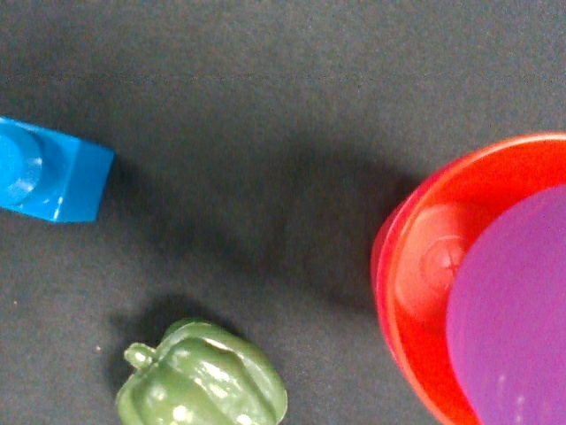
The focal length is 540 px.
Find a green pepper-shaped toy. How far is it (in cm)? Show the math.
Location: (205, 376)
Endpoints: (135, 372), (276, 372)
Apparent size = 276 - 135 = 141 px
Actual size ~ 5.2 cm
Depth = focal length * actual size / apparent size = 540 * 5.2 / 141 = 19.9 cm
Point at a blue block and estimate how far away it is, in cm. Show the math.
Location: (54, 173)
Endpoints: (34, 216), (58, 133)
Apparent size = sqrt((58 - 34)**2 + (216 - 133)**2) = 86 px
Actual size ~ 3.1 cm
Depth = focal length * actual size / apparent size = 540 * 3.1 / 86 = 19.5 cm
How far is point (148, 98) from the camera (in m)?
0.23
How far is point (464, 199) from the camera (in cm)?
20.4
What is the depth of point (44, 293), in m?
0.23
